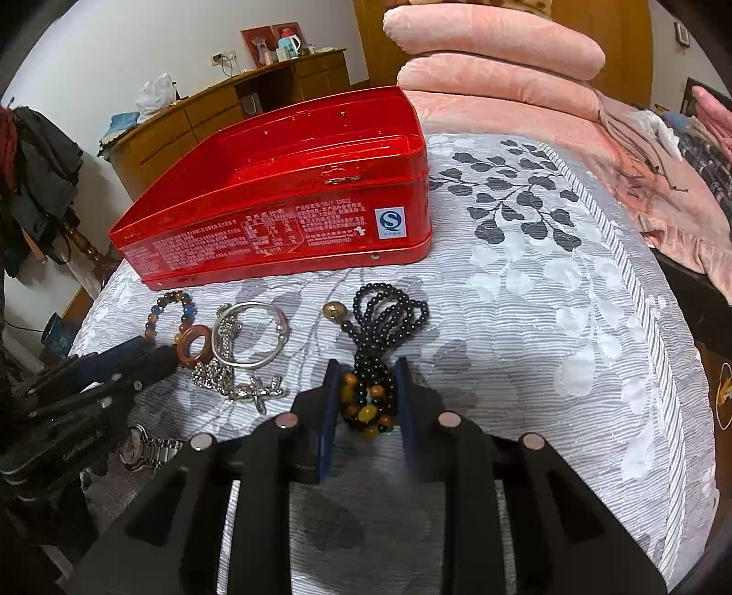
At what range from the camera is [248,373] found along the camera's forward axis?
0.449 feet

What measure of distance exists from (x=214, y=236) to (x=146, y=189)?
1510 millimetres

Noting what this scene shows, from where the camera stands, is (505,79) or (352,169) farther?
(505,79)

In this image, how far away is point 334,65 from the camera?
1.855 metres

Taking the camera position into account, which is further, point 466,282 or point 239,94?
point 239,94

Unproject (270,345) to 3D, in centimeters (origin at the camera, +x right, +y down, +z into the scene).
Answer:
(-5.3, 2.4, 14.6)

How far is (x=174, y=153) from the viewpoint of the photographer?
1083mm

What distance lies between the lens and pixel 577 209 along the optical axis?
174 mm

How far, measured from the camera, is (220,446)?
65mm

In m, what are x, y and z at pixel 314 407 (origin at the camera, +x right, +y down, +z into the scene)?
(-0.017, 0.034, 0.086)

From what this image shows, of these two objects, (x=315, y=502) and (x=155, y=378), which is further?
(x=155, y=378)

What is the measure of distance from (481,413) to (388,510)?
5.6 centimetres

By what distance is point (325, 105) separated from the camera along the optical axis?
0.891 feet

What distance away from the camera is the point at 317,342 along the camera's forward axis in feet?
0.467

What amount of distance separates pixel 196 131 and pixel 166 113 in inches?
9.23

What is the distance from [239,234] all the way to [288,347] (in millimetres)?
72

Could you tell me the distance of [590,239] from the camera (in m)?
0.152
